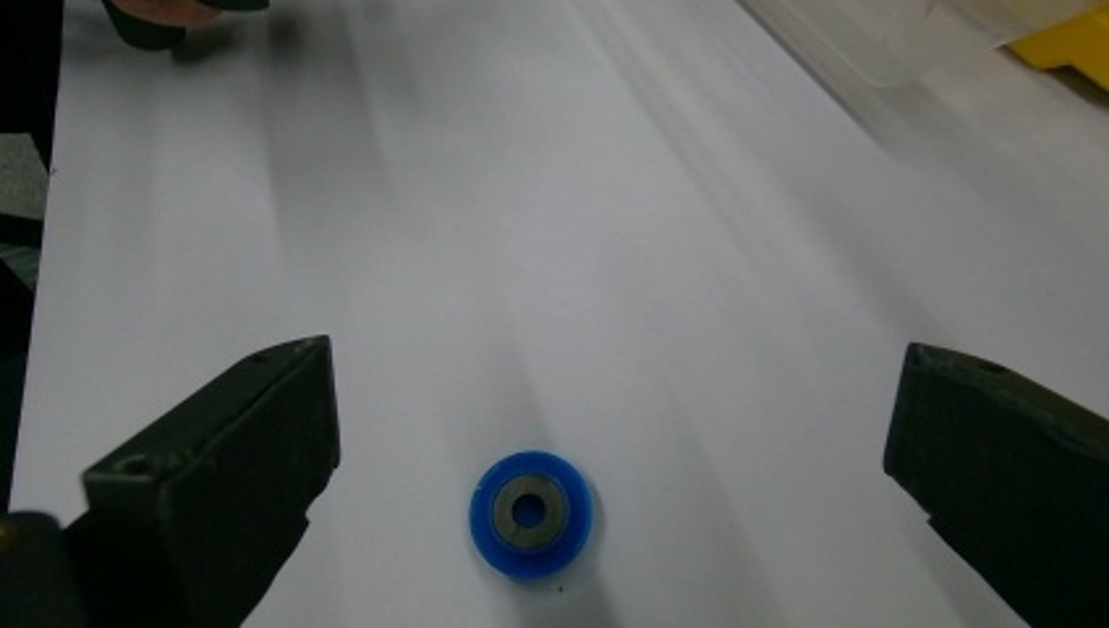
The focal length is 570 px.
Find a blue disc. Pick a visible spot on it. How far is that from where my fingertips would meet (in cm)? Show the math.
Where the fingertips would meet: at (598, 347), depth ≈ 11.2 cm
Blue disc: at (532, 503), depth ≈ 14.0 cm
Forward = object depth - fingertip depth = 14.0 - 11.2 = 2.8 cm
Right of the fingertips ≈ -1.4 cm
Down from the fingertips ≈ 4.0 cm
Total distance = √(forward² + right² + down²) = √(2.8² + (-1.4)² + 4.0²) = 5.1 cm
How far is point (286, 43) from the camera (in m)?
0.26
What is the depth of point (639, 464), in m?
0.15
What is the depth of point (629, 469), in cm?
14.7
